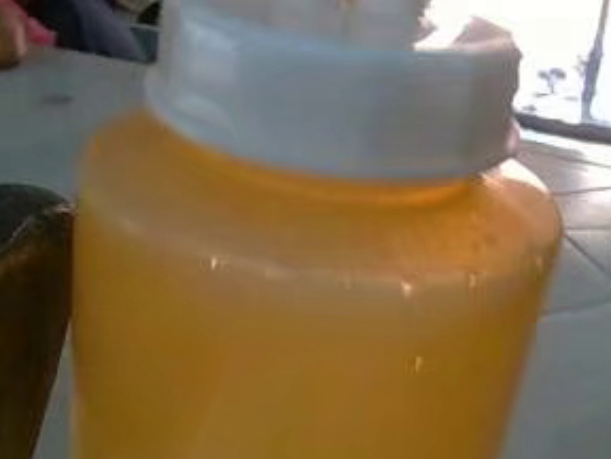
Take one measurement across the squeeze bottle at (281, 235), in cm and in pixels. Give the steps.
Real size ~ 4.4 cm
Edges: (79, 232), (561, 241)
Size in pixels = sqrt((561 - 79)**2 + (241 - 232)**2) = 482 px
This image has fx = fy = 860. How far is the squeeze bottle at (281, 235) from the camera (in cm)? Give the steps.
Depth = focal length * real size / size in pixels = 860 * 4.4 / 482 = 7.9 cm
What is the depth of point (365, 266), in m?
0.068
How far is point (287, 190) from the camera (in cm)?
7.1
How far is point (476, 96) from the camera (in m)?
0.067
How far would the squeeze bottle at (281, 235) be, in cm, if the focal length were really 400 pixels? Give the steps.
Depth = focal length * real size / size in pixels = 400 * 4.4 / 482 = 3.7 cm
